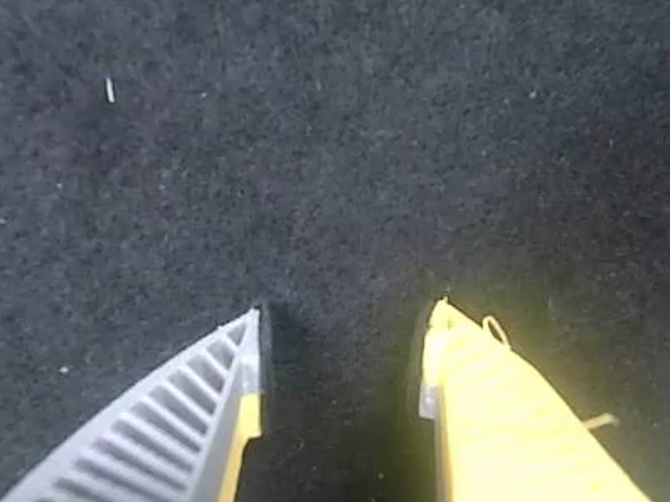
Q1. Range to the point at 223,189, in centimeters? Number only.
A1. 12.3

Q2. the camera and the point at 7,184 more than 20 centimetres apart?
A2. No.

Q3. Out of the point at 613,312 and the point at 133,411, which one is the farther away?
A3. point at 613,312

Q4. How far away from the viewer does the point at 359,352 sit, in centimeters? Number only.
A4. 13.0

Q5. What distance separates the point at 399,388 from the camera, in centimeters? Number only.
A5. 13.2

